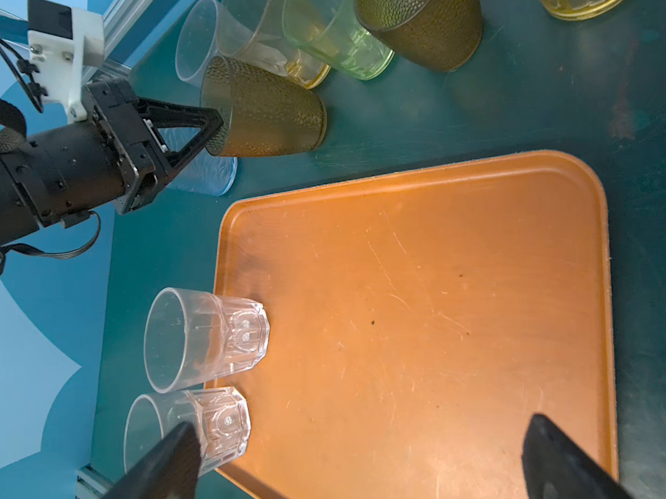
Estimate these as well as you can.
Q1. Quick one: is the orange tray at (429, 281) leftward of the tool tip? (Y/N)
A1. N.

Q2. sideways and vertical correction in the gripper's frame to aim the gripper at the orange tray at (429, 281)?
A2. Shift 6.0 cm right and 6.1 cm down.

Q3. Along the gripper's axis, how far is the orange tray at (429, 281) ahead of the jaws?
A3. Close to 15.8 cm.

